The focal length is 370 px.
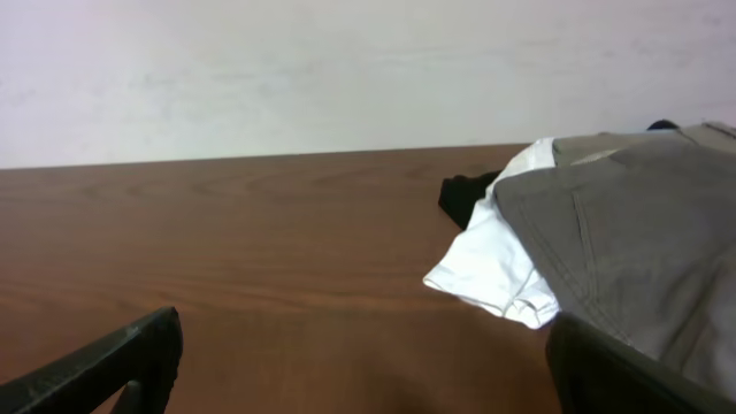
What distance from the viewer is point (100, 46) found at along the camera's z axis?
582mm

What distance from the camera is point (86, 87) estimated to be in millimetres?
623

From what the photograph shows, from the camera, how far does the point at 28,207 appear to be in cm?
57.6

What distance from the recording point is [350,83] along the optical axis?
57.0 centimetres

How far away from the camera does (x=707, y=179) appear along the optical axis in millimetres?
301

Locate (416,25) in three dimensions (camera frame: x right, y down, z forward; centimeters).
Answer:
(7.3, -25.0, 51.7)

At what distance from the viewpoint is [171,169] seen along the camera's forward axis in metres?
0.64

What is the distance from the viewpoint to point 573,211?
0.34 metres

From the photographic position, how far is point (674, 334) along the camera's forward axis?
0.22 m

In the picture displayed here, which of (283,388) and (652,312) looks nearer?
(652,312)

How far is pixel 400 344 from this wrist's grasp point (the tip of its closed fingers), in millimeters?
219

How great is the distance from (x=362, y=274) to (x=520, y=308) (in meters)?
0.15

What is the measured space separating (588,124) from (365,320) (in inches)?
18.54

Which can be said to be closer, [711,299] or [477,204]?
[711,299]

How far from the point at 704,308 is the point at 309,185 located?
43.8 cm

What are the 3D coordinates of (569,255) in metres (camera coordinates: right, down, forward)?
(0.168, 0.041, 0.304)

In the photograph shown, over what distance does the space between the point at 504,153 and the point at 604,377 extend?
0.53 metres

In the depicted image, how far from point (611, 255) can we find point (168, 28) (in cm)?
63.3

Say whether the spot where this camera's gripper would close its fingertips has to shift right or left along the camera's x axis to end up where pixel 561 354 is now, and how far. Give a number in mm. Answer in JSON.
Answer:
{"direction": "right", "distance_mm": 48}

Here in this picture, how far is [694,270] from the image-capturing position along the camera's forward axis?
0.24 m

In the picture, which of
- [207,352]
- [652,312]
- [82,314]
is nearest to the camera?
[652,312]

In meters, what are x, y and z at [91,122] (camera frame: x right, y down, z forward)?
(-0.486, -0.148, 0.657)

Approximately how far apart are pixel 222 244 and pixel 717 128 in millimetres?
623

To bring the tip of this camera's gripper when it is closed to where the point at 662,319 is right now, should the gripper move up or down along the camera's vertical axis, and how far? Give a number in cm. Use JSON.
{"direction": "down", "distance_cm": 3.6}

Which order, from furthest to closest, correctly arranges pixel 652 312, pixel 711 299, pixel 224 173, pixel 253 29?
pixel 224 173, pixel 253 29, pixel 652 312, pixel 711 299

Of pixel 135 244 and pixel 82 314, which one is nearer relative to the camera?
pixel 82 314

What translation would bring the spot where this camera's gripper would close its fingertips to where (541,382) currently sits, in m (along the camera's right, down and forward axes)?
(0.124, 0.089, 0.165)
